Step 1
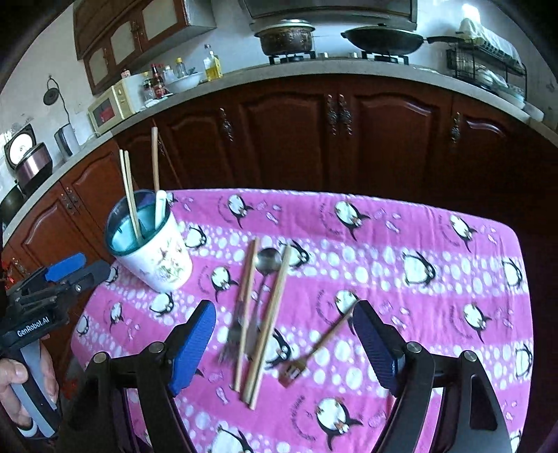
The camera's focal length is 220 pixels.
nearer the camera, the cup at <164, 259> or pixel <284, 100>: The cup at <164, 259>.
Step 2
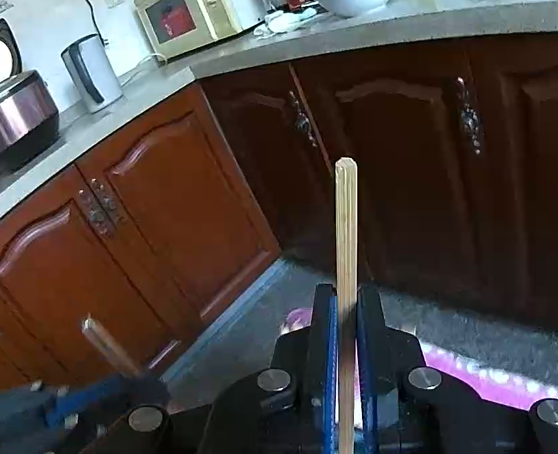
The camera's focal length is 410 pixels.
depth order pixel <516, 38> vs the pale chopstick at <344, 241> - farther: Pixel <516, 38>.
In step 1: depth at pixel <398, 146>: 23 inches.
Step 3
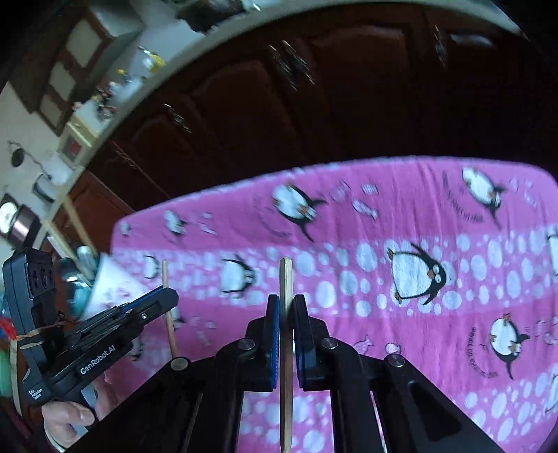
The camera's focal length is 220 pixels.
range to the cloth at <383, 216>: 7 inches.
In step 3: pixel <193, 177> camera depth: 33 inches.
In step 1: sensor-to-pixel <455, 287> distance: 9 inches.
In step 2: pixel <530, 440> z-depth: 2 inches.
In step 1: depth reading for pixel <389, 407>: 6 inches.
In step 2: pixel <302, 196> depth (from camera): 45 inches.
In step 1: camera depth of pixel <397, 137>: 22 inches.
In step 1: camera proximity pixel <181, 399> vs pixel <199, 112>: Pixel <181, 399>.
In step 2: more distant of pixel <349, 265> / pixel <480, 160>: Pixel <480, 160>.
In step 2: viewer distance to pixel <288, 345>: 4 inches.
